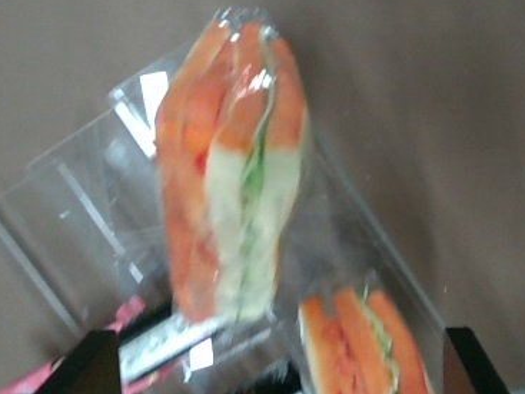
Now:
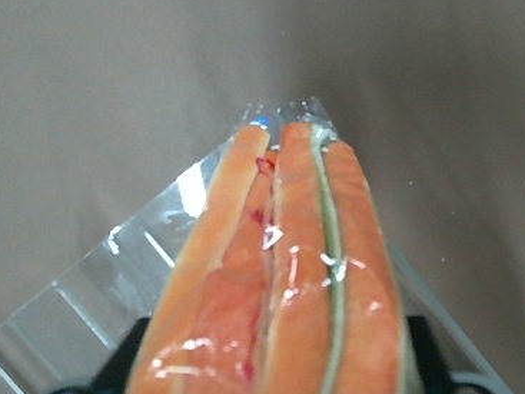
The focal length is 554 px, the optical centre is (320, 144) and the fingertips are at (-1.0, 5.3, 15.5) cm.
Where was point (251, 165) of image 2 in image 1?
[218, 44]
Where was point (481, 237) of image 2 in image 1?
[401, 162]
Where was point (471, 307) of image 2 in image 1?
[391, 215]
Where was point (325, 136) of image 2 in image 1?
[270, 33]
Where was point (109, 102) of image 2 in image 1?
[109, 20]
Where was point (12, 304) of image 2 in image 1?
[16, 177]
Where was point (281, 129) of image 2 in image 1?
[240, 25]
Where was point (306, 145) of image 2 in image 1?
[256, 36]
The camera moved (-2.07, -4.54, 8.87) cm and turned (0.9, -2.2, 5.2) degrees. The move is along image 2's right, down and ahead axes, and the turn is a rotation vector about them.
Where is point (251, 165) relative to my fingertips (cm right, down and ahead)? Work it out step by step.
Match in image 1: (218, 44)
Lens distortion: small
Without the rotation = (218, 44) rotated by (-0.9, 2.2, -5.2) degrees = (232, 62)
Shift in y = 62 - 165 = -103 px
Pixels from centre = 62 - 144 = -82 px
Depth = (focal length * move down - pixels from centre * move ahead) / shift = (554 * (-4.54) - (-82) * 8.87) / (-103) = (-2515.16 - (-727.34)) / (-103) = -1787.82 / (-103) = 17.4 cm
Right of the camera = (x - centre x) * depth / focal length = (251 - 320) * 17.4 / 554 = -2.2 cm
Down from the camera = (y - centre y) * depth / focal length = (165 - 144) * 17.4 / 554 = 0.7 cm
From the fingertips = (right, down, depth) - fingertips = (-2.2, 0.7, 17.4) - (-1.0, 5.3, 15.5) = (-1.2, -4.6, 1.9) cm
Is that point where the fingertips would close? no
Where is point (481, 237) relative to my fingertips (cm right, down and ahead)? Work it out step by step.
Match in image 1: (401, 162)
Lens distortion: small
Without the rotation = (401, 162) rotated by (-0.9, 2.2, -5.2) degrees = (425, 162)
Shift in y = 162 - 237 = -75 px
Pixels from centre = 162 - 144 = 18 px
Depth = (focal length * move down - pixels from centre * move ahead) / shift = (554 * (-4.54) - 18 * 8.87) / (-75) = (-2515.16 - 159.66) / (-75) = -2674.82 / (-75) = 35.7 cm
Right of the camera = (x - centre x) * depth / focal length = (481 - 320) * 35.7 / 554 = 10.4 cm
Down from the camera = (y - centre y) * depth / focal length = (237 - 144) * 35.7 / 554 = 6.0 cm
From the fingertips = (right, down, depth) - fingertips = (10.4, 6.0, 35.7) - (-1.0, 5.3, 15.5) = (11.4, 0.7, 20.2) cm
Is that point where the fingertips would close? no
